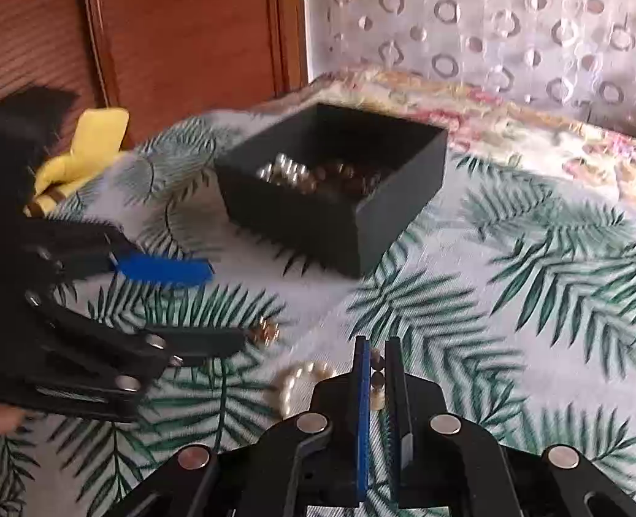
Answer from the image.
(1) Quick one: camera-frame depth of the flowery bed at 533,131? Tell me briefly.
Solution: I'd estimate 1015 millimetres.
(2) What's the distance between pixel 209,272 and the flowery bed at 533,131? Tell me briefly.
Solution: 1162 millimetres
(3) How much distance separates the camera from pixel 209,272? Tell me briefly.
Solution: Maybe 229 millimetres.
